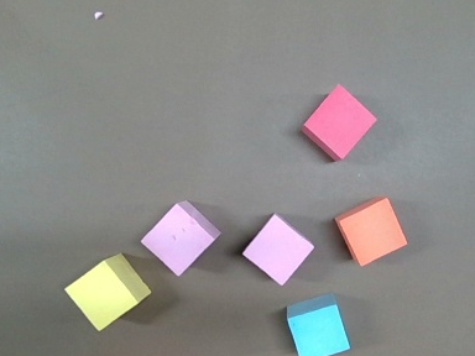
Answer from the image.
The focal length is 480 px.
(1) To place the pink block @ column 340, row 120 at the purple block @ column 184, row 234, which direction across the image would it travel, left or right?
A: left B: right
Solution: A
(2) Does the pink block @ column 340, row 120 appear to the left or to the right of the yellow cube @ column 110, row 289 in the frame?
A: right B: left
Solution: A
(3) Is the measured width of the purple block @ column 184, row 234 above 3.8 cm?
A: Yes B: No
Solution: A
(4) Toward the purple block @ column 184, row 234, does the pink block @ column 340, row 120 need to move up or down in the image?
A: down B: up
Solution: A
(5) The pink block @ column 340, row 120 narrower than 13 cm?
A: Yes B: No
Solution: A
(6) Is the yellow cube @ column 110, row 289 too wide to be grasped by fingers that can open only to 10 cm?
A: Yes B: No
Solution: B
